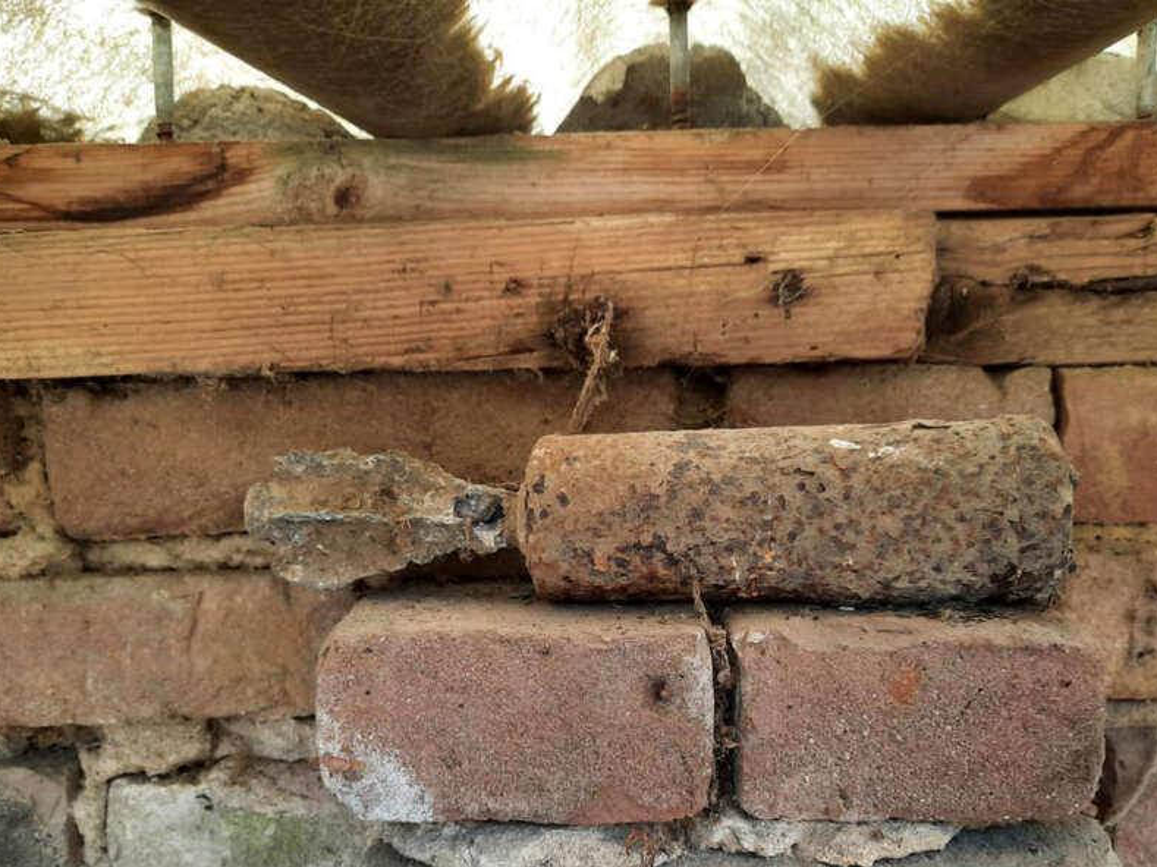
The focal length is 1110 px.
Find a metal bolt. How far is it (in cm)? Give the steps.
Position in the image: (162, 75)
Opposite edges: (160, 15), (164, 140)
Size in the image = sqrt((164 - 160)^2 + (140 - 15)^2) = 125 px
Actual size: about 4.0 cm
Depth = focal length * actual size / size in the image = 1110 * 4.0 / 125 = 35.5 cm
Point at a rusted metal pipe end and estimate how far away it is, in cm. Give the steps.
Position in the image: (368, 515)
Opposite edges: (248, 515), (503, 515)
Size in the image = 503 - 248 = 255 px
Actual size: about 7.2 cm
Depth = focal length * actual size / size in the image = 1110 * 7.2 / 255 = 31.3 cm
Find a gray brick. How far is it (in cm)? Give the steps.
Position in the image: (232, 835)
Opposite edges: (106, 835), (364, 835)
Size in the image = 364 - 106 = 258 px
Actual size: about 8.9 cm
Depth = focal length * actual size / size in the image = 1110 * 8.9 / 258 = 38.3 cm
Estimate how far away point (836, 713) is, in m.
0.272
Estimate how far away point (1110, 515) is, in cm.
36.8
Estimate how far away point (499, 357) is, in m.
0.352
